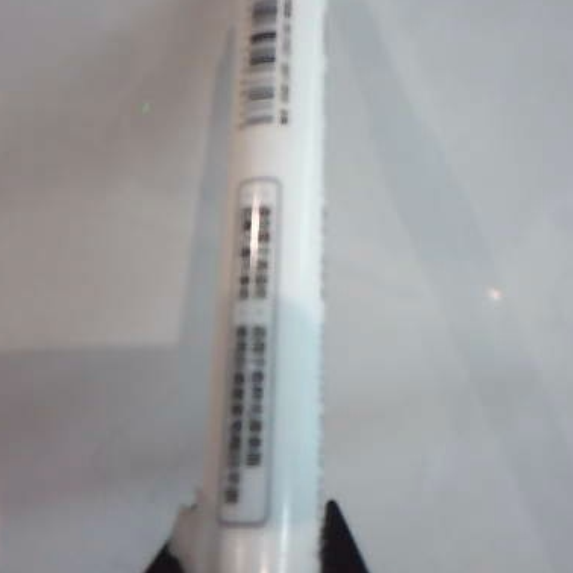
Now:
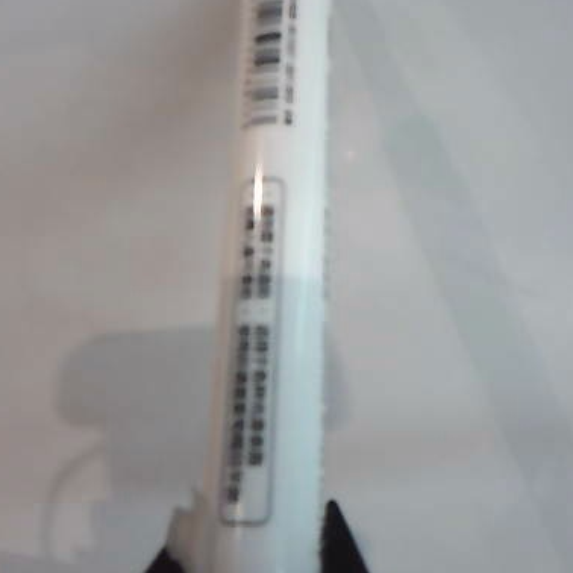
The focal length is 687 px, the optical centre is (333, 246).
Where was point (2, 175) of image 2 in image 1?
out of view
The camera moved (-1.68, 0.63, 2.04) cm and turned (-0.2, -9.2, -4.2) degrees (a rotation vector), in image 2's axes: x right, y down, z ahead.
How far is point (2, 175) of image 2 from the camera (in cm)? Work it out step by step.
In image 1: out of view, so can't triangulate
Estimated depth ~ 21.2 cm
